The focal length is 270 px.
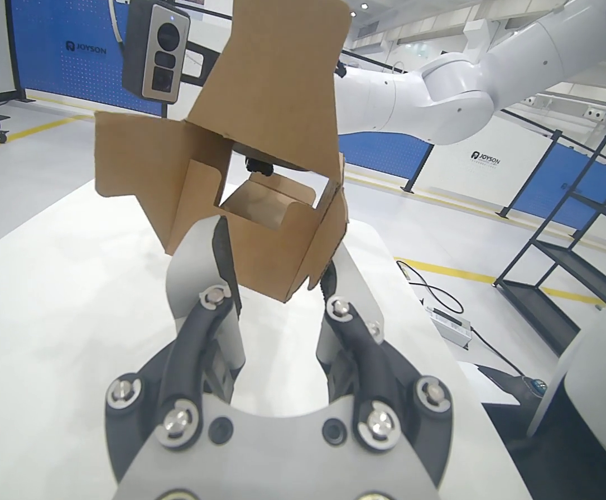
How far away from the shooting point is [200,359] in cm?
6.9

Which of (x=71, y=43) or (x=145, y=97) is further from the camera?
(x=71, y=43)

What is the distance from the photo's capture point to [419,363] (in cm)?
35.0

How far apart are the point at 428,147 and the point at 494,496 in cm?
346.6

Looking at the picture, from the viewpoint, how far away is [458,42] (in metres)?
4.860

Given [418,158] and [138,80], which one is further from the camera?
[418,158]

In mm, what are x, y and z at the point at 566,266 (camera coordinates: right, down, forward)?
(1531, 96, 1575)

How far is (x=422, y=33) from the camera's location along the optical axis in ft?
16.387

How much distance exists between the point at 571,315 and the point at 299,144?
275.8 cm

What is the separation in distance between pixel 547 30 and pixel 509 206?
4003mm

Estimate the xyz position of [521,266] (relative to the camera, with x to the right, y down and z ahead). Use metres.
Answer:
(1.857, 0.140, 2.341)

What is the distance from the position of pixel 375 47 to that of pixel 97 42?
5283 mm

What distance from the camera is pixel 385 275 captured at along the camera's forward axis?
0.511 metres

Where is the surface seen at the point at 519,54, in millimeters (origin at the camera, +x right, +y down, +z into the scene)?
(302, -269, 359)

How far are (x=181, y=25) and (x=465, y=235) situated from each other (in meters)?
2.994

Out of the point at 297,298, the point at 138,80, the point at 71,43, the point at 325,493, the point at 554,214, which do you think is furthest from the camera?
the point at 71,43

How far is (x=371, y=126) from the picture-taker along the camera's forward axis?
1.277 ft

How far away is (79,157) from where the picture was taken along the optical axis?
5.659 ft

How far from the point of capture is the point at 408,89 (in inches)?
14.70

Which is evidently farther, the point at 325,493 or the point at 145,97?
the point at 145,97

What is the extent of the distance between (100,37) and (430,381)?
3.467 meters

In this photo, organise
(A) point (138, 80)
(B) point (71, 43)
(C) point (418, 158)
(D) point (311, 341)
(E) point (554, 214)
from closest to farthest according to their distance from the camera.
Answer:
(A) point (138, 80) < (D) point (311, 341) < (E) point (554, 214) < (B) point (71, 43) < (C) point (418, 158)

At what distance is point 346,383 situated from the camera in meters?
0.075
